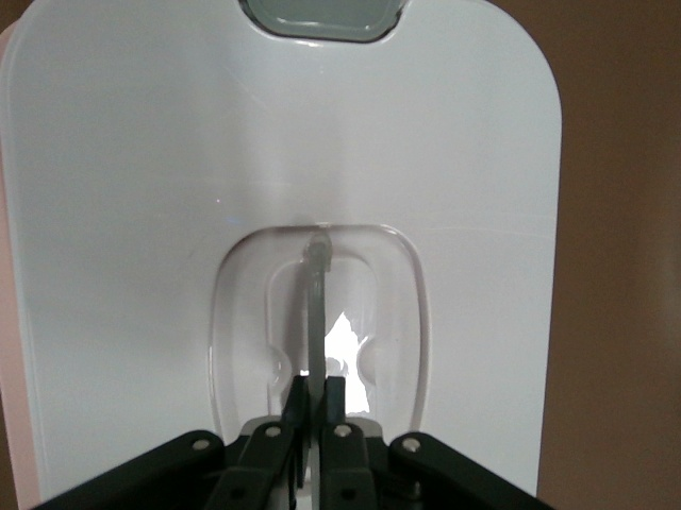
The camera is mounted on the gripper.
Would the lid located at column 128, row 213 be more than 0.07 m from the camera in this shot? yep
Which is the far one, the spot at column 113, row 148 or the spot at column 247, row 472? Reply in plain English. The spot at column 113, row 148 sits farther back.
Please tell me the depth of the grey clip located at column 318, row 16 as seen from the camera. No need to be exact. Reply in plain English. 0.17 m, roughly.
